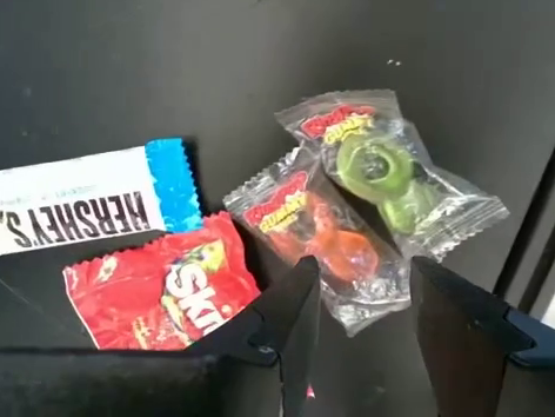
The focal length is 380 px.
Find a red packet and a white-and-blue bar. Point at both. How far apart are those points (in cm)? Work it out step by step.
Red packet: at (161, 286), depth: about 13.8 cm
White-and-blue bar: at (61, 217), depth: about 13.2 cm
Gap across the image: about 4.1 cm
Depth gap = 13.8 - 13.2 = 0.6 cm
Straight-line distance = sqrt(gap across the image^2 + depth gap^2) = sqrt(4.1^2 + 0.6^2) = 4.1 cm
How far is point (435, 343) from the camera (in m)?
0.08
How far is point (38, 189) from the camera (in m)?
0.13
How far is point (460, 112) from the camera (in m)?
0.13
